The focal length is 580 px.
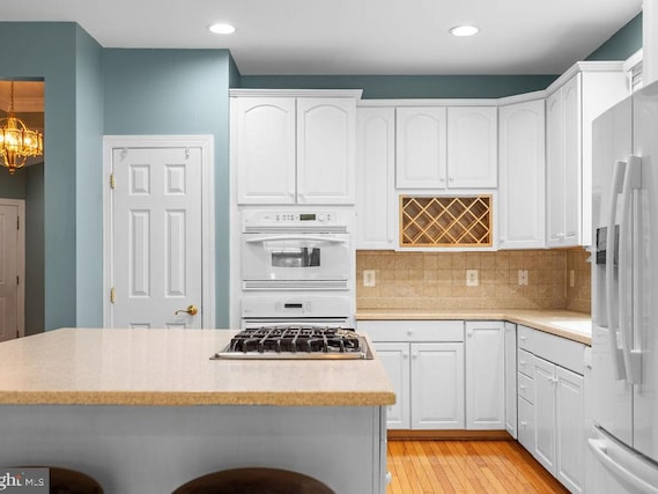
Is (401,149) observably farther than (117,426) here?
Yes

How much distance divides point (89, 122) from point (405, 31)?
2.06 m

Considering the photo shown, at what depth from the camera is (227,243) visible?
12.7ft

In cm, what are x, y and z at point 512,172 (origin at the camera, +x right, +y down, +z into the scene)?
(131, -53, 410)

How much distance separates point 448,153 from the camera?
4181mm

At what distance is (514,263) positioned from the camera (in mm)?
4492

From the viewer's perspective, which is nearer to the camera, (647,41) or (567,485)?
(647,41)

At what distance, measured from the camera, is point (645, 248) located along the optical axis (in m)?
1.65

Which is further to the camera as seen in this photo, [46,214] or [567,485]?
[46,214]

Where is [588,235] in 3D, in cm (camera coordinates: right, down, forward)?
(152, -7, 338)

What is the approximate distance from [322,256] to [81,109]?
5.74 feet

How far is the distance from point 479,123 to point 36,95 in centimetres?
400

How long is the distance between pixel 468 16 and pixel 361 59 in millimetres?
955

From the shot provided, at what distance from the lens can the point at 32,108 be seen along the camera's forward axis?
581 centimetres

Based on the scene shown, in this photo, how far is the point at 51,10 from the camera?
3334 millimetres

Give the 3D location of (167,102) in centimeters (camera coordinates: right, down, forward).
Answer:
(-108, -96, 388)

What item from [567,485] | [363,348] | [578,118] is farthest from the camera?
[578,118]

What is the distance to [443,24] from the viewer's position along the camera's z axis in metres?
3.48

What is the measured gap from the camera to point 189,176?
3886mm

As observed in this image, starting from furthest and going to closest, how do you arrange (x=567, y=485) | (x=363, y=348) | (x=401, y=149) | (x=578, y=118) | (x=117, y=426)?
1. (x=401, y=149)
2. (x=578, y=118)
3. (x=567, y=485)
4. (x=363, y=348)
5. (x=117, y=426)

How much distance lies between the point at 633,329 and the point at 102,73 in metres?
3.53

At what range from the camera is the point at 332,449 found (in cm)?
163

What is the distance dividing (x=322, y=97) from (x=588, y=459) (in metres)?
2.70
